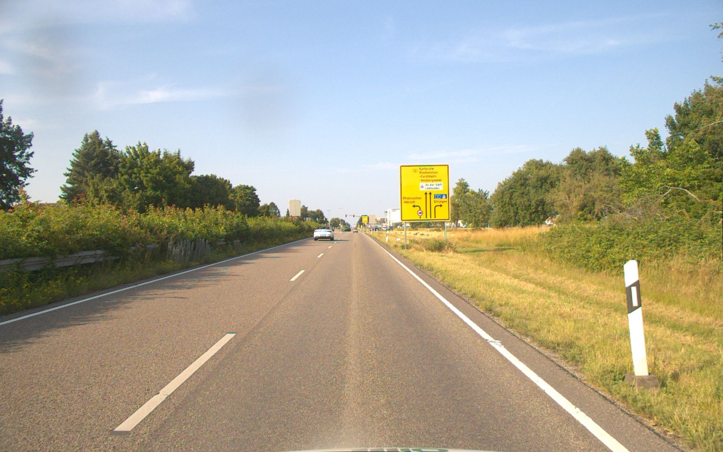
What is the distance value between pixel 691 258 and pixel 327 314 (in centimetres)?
1045

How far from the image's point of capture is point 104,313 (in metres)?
10.4

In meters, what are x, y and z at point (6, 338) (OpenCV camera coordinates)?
(-4.81, 1.48, 8.10)

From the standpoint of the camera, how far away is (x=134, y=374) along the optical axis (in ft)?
20.2

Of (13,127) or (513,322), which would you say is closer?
(513,322)

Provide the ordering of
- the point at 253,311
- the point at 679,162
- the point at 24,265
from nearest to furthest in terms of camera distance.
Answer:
the point at 253,311
the point at 24,265
the point at 679,162

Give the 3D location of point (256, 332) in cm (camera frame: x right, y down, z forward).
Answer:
(-159, 150, 870)

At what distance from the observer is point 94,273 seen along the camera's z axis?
15053 mm

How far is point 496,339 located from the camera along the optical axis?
8.27 metres

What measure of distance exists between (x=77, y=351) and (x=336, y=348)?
310cm

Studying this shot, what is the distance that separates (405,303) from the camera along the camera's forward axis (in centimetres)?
1181

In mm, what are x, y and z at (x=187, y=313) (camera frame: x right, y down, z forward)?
(-3079, 1493, 10424)

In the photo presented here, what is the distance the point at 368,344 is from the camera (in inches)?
310

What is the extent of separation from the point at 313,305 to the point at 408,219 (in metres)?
25.3

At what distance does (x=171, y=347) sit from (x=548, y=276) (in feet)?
48.8

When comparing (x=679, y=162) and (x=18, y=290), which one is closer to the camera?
(x=18, y=290)

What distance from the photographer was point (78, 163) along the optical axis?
7411 cm

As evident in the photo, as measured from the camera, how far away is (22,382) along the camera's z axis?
19.2ft

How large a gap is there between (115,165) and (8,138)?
1323 inches

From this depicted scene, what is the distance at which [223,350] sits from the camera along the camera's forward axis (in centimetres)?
743

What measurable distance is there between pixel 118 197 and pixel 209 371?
2489 inches

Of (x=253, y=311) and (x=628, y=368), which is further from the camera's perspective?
(x=253, y=311)

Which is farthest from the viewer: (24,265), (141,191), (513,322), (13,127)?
(141,191)
